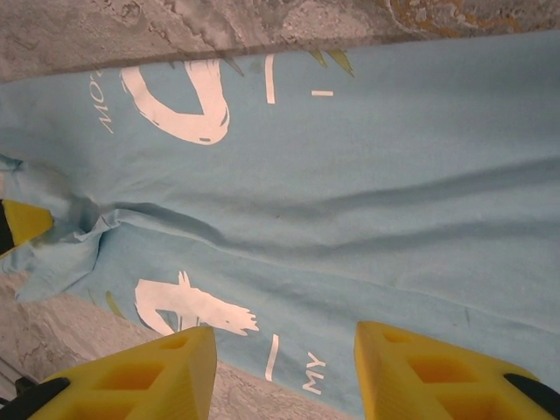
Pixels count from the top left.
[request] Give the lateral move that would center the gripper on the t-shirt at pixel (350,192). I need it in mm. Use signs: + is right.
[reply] 38
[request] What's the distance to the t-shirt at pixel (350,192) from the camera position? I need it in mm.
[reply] 189
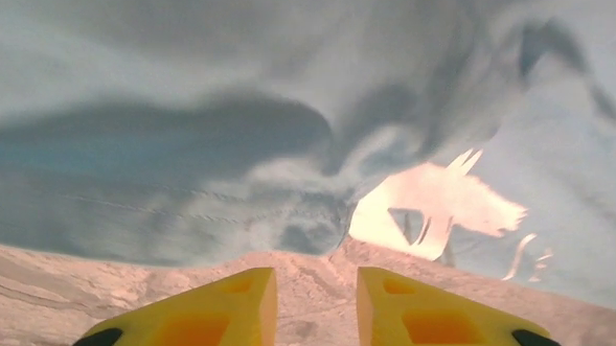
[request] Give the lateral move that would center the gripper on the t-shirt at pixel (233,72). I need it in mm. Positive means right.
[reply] -25
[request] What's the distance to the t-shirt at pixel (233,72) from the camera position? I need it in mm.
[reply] 124
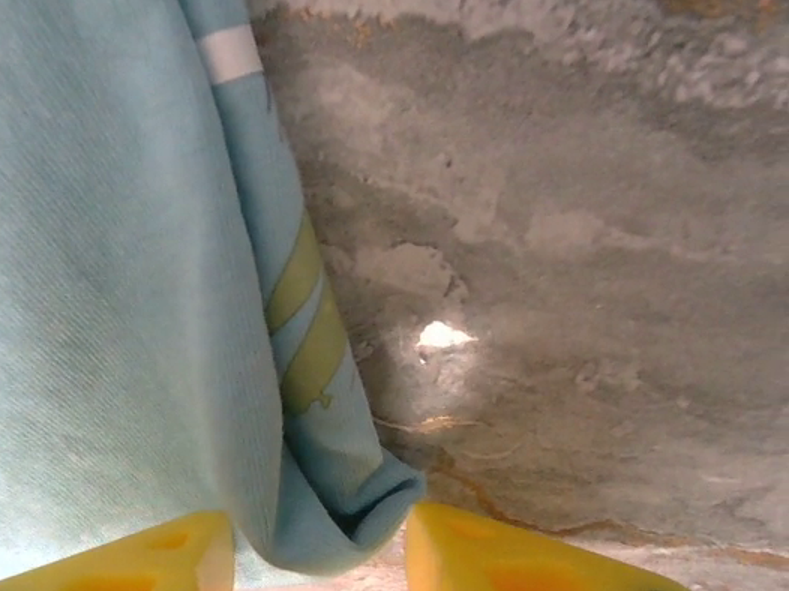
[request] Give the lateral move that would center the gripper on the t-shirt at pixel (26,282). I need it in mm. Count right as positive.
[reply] -43
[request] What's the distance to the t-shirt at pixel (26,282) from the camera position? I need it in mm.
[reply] 85
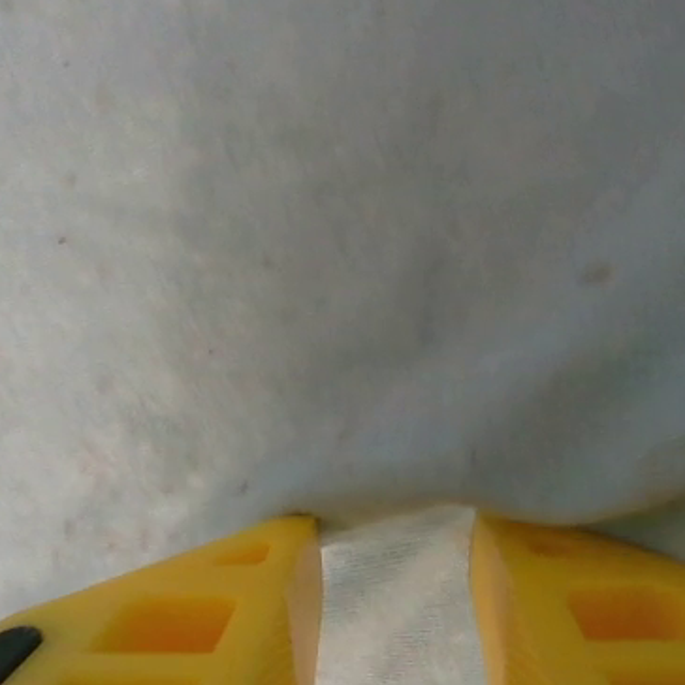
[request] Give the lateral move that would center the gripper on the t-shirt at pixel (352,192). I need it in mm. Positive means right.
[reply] -5
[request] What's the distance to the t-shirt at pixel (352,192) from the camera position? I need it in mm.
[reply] 84
